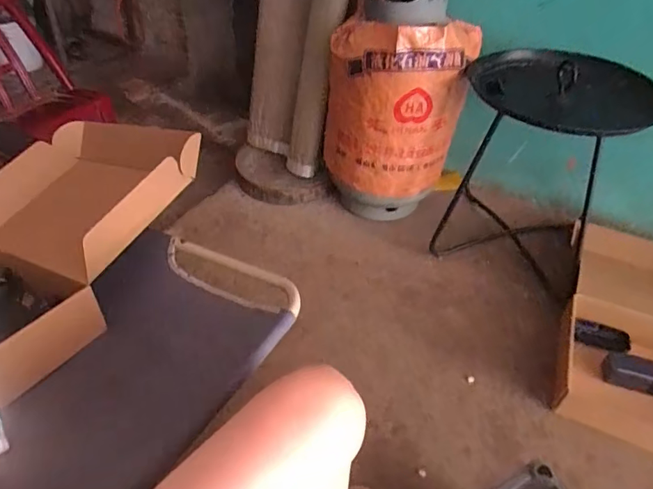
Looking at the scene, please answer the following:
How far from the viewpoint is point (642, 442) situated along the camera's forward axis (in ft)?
3.197

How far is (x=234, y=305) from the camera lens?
2.285 ft

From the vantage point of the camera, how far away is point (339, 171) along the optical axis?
4.395 feet

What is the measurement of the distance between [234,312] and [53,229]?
2.119ft

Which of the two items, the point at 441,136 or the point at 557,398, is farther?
the point at 441,136

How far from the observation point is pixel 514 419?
983 mm

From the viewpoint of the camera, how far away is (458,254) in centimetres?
126.4

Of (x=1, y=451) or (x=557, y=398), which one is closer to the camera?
(x=1, y=451)

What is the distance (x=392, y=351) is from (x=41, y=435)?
687mm

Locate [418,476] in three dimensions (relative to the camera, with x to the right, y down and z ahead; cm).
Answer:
(16.2, 41.0, 90.5)

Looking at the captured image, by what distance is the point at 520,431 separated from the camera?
96.7 centimetres

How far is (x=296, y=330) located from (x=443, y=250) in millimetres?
437

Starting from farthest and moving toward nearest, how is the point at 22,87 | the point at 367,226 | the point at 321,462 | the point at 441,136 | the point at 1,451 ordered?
1. the point at 22,87
2. the point at 367,226
3. the point at 441,136
4. the point at 1,451
5. the point at 321,462

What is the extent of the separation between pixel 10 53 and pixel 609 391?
1936 millimetres

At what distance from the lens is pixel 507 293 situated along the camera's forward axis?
1197 millimetres

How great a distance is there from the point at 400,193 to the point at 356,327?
377mm

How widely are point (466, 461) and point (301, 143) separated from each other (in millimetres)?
920

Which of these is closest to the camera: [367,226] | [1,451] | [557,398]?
[1,451]

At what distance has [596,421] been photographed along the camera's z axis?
0.990 m

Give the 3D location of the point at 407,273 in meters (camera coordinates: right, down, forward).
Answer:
(0.198, 0.070, 1.221)

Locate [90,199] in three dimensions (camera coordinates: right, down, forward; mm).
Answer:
(-519, -99, 1038)

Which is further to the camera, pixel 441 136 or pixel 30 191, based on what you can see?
pixel 441 136

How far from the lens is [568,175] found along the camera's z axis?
1449 millimetres
